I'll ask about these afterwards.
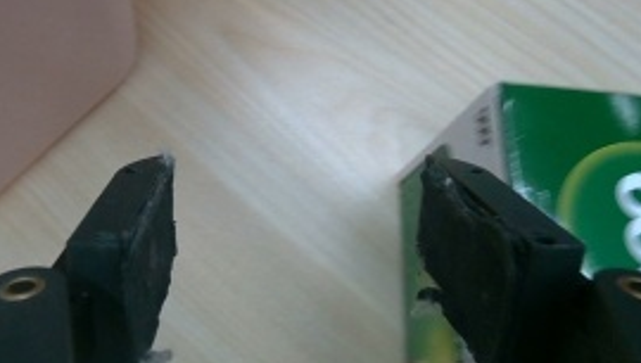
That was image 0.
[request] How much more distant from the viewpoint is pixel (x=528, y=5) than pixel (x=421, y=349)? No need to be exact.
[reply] Pixel (x=528, y=5) sits 77 mm further back.
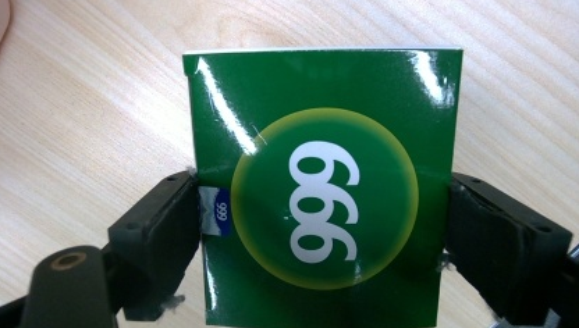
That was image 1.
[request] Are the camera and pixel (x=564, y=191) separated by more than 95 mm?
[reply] yep
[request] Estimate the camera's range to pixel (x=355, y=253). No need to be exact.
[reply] I'd estimate 81 mm.
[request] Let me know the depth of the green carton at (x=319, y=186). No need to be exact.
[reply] I'd say 78 mm.
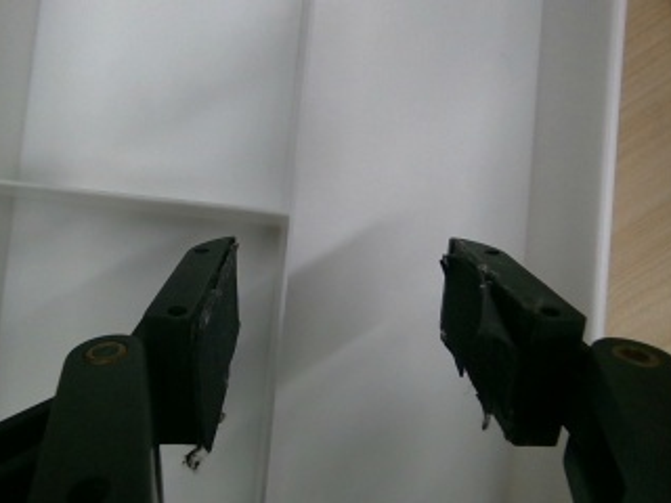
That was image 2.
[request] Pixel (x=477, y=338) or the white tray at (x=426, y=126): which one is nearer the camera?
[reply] Pixel (x=477, y=338) is nearer the lens.
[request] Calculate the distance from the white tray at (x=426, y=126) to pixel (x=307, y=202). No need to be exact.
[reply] 45 mm or so.
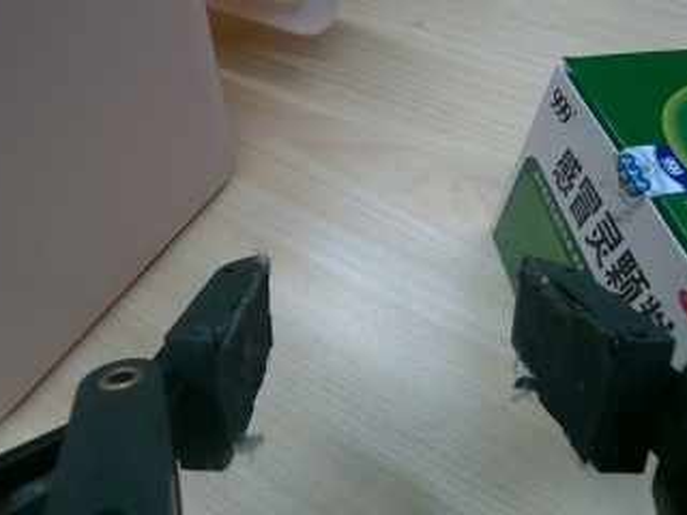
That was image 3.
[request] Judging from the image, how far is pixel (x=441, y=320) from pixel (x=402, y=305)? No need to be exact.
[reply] Around 15 mm.
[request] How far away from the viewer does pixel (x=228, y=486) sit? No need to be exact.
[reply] Depth: 135 mm.
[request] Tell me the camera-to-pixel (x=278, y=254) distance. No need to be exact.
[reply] Looks like 182 mm.
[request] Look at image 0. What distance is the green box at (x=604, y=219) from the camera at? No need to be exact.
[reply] About 139 mm from the camera.
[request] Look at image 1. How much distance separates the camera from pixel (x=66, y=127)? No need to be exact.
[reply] Close to 165 mm.
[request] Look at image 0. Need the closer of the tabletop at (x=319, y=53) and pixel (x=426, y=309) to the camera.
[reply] Going with pixel (x=426, y=309).
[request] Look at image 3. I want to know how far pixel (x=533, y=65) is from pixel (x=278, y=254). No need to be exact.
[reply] approx 187 mm
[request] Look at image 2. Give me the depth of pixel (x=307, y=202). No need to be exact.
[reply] Roughly 139 mm from the viewpoint.
